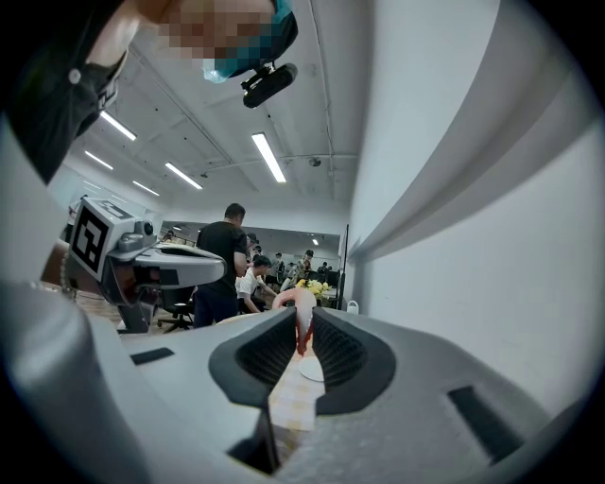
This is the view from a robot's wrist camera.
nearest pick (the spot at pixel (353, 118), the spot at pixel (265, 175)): the spot at pixel (353, 118)
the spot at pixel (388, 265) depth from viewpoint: 3.4 ft
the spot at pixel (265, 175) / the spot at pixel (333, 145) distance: 7.2 ft
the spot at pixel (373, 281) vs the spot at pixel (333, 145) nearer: the spot at pixel (373, 281)
